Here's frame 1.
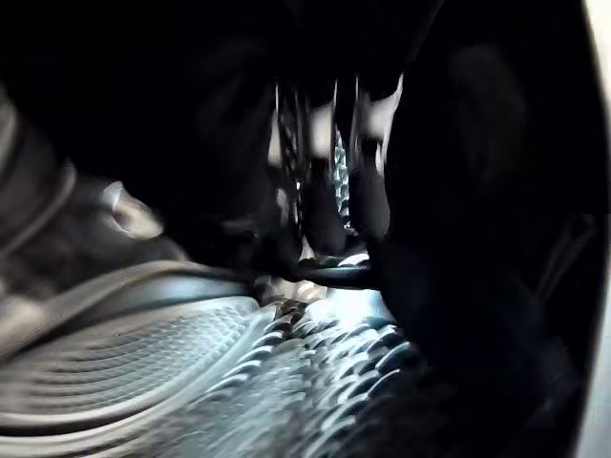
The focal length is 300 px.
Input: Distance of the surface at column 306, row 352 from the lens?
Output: 6.1 cm, roughly.
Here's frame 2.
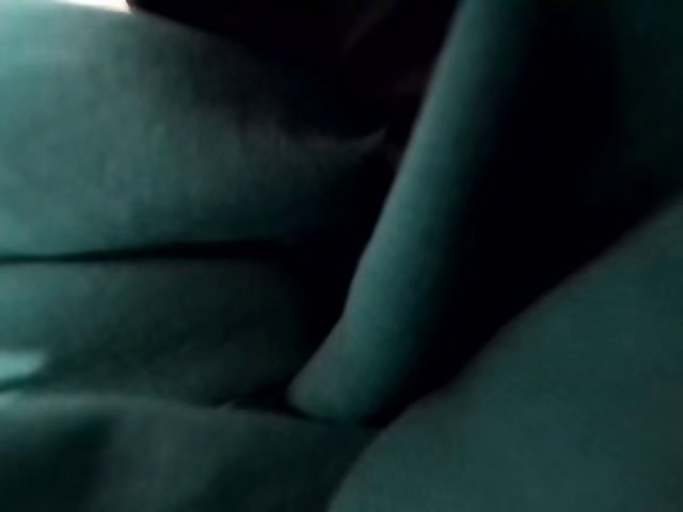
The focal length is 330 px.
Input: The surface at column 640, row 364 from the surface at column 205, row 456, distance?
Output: About 6.7 cm.
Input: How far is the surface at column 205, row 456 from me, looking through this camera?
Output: Estimated at 6.0 cm.
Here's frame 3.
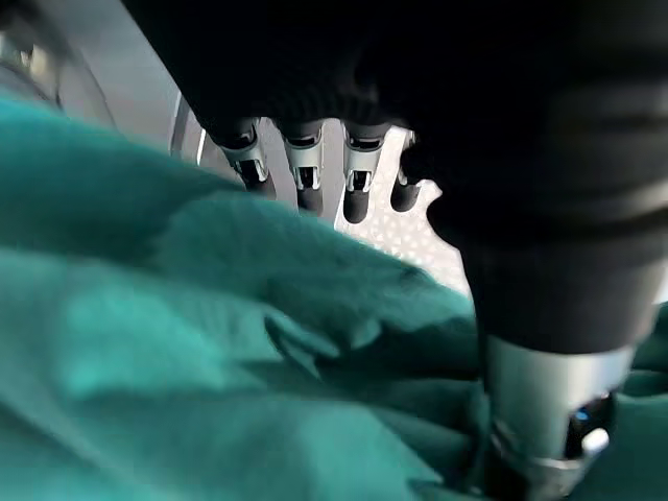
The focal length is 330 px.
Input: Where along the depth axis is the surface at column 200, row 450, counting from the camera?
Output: Maybe 8.6 cm.
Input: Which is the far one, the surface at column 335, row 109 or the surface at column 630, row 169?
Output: the surface at column 335, row 109
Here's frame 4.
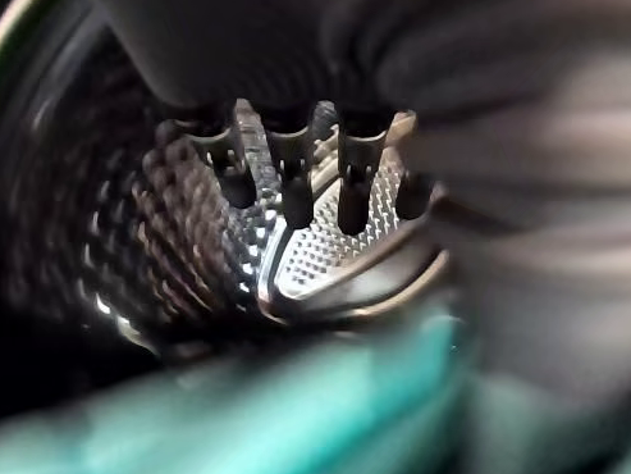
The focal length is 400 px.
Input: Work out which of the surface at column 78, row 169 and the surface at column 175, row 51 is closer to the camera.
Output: The surface at column 175, row 51 is in front.
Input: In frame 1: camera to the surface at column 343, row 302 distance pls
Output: Approximately 7.5 cm.
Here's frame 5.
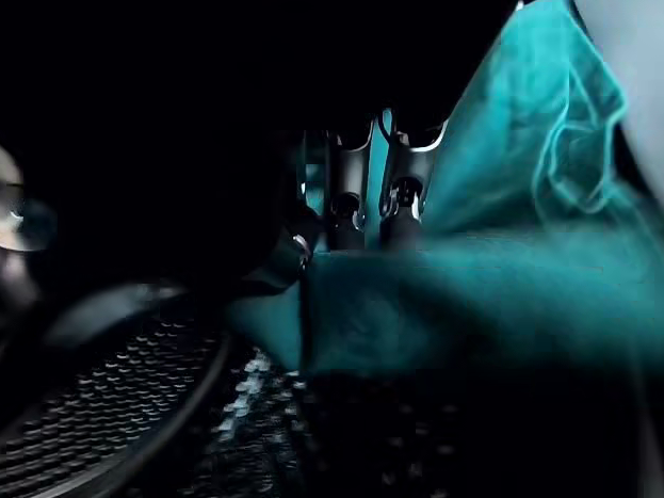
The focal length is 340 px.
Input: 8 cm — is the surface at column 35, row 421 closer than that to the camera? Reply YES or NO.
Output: NO.
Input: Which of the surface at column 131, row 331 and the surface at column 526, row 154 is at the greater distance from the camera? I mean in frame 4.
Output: the surface at column 131, row 331
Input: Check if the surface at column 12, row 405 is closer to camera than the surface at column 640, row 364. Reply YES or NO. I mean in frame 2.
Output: NO.
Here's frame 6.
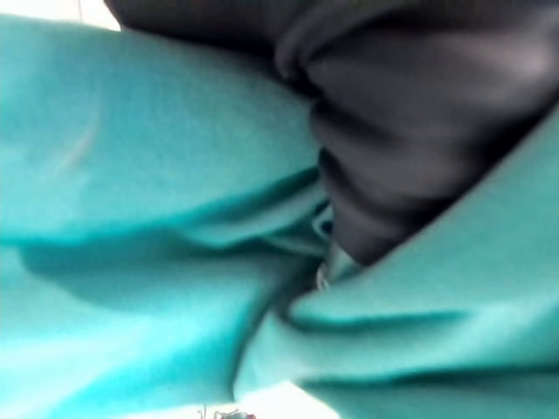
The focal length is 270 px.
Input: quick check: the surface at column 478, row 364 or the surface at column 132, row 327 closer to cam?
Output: the surface at column 478, row 364
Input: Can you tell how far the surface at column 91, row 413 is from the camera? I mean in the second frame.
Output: 6.5 cm or so.
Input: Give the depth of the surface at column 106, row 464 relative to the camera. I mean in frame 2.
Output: Roughly 6.0 cm.
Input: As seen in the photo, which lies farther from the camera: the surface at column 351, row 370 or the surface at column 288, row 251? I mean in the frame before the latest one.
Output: The more distant is the surface at column 288, row 251.
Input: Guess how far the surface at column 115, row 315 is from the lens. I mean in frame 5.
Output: The surface at column 115, row 315 sits about 6.3 cm away.
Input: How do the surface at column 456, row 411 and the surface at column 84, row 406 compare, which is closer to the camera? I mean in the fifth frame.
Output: The surface at column 456, row 411, I think.
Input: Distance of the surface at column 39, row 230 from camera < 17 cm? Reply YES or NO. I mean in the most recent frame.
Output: YES.
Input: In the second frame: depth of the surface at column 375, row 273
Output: Looks like 5.8 cm.
